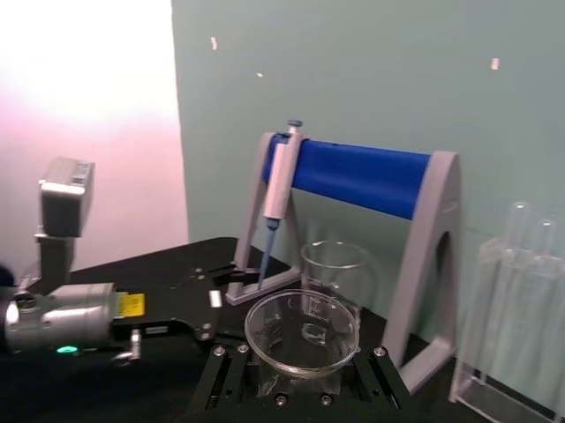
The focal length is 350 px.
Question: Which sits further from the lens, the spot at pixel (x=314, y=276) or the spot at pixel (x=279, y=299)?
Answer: The spot at pixel (x=314, y=276)

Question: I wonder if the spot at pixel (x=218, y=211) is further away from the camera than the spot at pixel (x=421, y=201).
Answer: Yep

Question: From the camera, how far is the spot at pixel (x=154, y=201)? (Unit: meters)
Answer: Around 1.024 m

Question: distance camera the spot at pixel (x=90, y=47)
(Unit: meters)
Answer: Around 0.834 m

